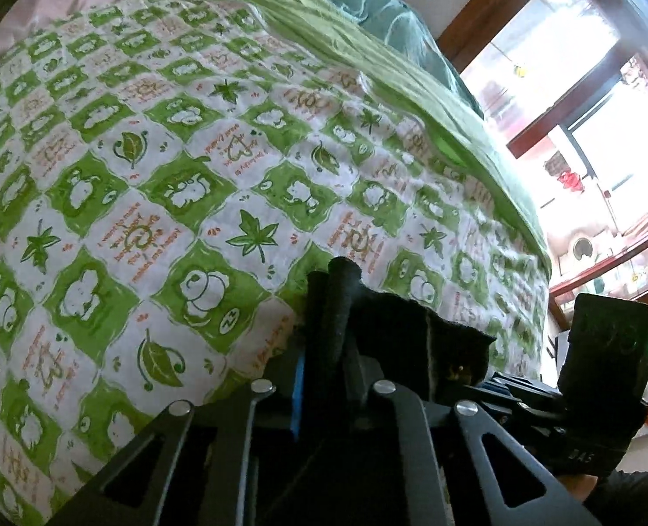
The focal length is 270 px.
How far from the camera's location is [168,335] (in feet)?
0.329

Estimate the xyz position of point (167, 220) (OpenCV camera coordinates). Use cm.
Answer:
(-7.7, -2.1, 11.7)

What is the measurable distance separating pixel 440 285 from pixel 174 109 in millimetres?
215

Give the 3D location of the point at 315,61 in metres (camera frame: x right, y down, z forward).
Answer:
(-0.009, -0.211, 0.225)

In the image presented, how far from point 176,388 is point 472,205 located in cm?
27.4

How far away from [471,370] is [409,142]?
0.677ft

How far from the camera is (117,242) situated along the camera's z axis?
10.1 centimetres

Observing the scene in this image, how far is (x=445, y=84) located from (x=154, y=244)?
1306mm

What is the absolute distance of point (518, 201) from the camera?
29.6 cm

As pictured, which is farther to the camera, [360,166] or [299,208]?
[360,166]

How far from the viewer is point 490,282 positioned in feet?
0.655

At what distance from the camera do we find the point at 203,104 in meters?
0.148

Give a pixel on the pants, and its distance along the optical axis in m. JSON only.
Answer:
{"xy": [398, 330], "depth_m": 0.118}

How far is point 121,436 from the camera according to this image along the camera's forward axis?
0.237 ft

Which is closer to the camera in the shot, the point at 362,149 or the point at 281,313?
the point at 281,313

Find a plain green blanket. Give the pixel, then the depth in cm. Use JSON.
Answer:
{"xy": [372, 67], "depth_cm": 26.6}

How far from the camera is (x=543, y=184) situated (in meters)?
1.361

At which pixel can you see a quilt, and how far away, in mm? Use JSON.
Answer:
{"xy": [175, 181], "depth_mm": 124}

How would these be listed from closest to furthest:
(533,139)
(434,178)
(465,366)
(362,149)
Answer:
(465,366) < (362,149) < (434,178) < (533,139)

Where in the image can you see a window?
[591,124]

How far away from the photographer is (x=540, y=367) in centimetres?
19.9
